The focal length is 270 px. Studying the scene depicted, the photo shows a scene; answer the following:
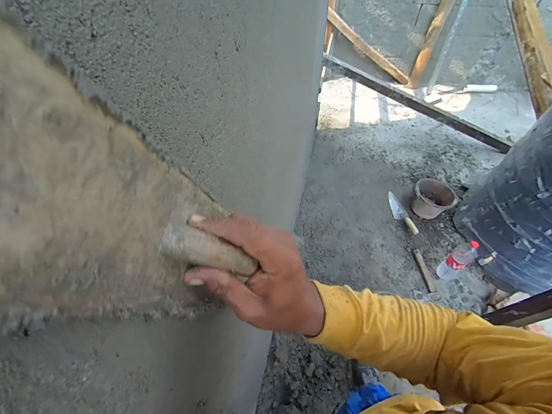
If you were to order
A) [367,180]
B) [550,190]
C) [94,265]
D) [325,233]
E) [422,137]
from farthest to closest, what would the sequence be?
[422,137] → [367,180] → [325,233] → [550,190] → [94,265]

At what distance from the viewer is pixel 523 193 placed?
114.3 centimetres

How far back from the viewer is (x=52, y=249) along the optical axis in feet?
0.336

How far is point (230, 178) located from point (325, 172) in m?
1.748

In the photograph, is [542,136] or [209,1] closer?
[209,1]

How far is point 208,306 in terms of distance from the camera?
27.5 centimetres

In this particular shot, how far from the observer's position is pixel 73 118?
10.3 centimetres

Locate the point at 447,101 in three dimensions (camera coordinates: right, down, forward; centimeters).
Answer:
(150.1, -91.6, 234.7)

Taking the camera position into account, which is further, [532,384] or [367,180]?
[367,180]

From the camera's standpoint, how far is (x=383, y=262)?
157.0 centimetres

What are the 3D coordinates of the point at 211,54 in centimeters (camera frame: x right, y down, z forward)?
(-5.3, -12.3, 21.9)

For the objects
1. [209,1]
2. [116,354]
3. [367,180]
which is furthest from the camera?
[367,180]

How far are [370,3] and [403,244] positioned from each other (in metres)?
1.967

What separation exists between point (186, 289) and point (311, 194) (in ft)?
5.606

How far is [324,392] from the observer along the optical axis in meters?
1.181

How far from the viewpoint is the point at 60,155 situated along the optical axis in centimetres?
10.0

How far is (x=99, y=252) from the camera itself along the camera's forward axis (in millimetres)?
126

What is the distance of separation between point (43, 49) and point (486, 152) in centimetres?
251.0

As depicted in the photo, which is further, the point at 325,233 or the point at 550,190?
the point at 325,233

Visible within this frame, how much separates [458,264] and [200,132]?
1537 millimetres

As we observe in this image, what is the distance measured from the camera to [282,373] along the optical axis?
1.224 m

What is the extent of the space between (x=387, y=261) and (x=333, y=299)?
1.428 metres

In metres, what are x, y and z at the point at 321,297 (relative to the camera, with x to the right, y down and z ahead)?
(0.048, 0.095, 0.283)
